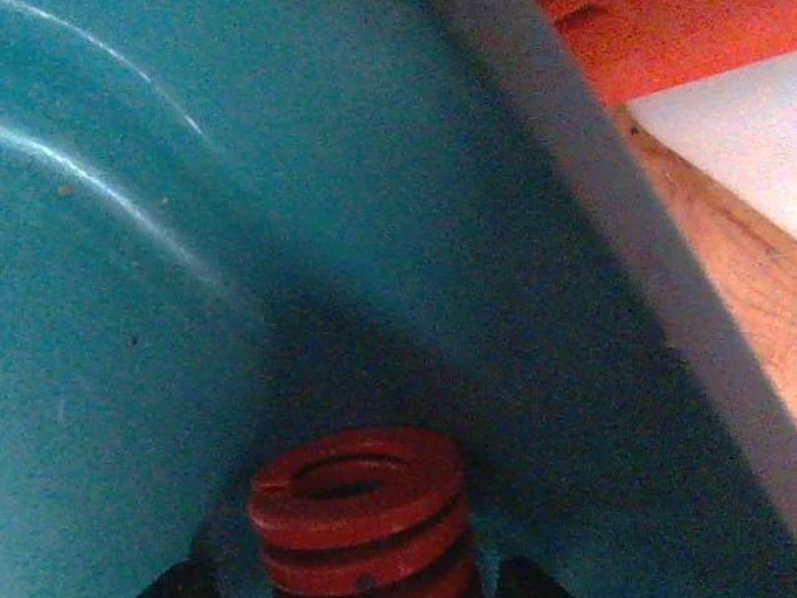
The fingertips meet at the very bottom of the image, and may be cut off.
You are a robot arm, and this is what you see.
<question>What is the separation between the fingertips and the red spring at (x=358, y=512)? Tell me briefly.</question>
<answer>My estimate: 1.0 inches.</answer>
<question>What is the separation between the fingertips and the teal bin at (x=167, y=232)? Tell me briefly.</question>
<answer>My estimate: 2.3 inches.</answer>
